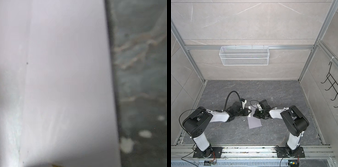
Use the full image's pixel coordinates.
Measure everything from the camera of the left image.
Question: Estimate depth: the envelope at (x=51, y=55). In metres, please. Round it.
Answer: About 0.07 metres.

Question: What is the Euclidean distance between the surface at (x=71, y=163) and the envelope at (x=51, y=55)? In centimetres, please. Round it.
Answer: My estimate is 5 centimetres.

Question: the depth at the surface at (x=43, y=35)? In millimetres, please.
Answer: Estimated at 70 millimetres.

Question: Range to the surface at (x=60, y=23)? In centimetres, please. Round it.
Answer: That's 7 centimetres.

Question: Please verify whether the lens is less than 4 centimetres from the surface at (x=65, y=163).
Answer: no

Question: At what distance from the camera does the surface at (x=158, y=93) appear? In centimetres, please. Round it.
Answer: 6 centimetres or so.

